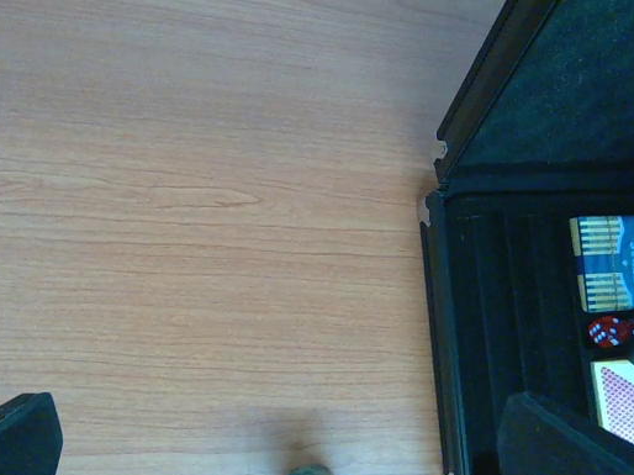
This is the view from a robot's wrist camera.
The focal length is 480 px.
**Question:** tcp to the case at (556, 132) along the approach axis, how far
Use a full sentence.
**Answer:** Along the gripper's pointing direction, the case at (556, 132) lies ahead of the fingertips by 22.3 cm.

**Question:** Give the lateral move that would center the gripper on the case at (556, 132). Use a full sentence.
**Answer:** Laterally, the case at (556, 132) lies away from the gripper tips by 16.8 cm right.

